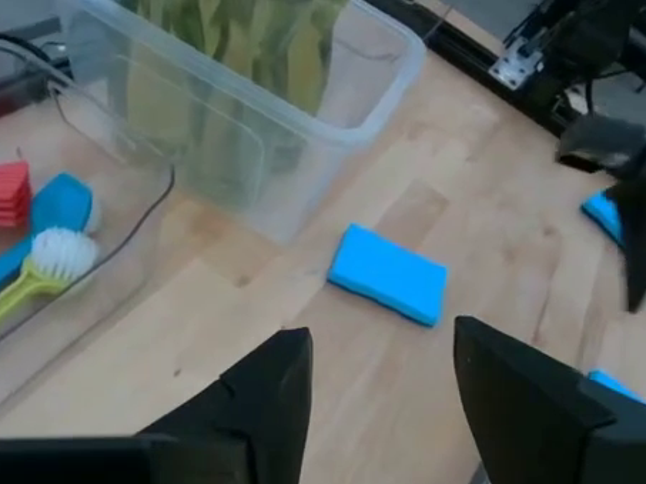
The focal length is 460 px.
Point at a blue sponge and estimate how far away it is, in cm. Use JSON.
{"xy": [378, 270], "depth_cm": 40.9}
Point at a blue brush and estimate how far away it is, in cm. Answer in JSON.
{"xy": [64, 200], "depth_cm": 32.2}
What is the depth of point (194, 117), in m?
0.333
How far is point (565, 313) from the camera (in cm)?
48.1
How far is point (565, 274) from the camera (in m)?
0.516
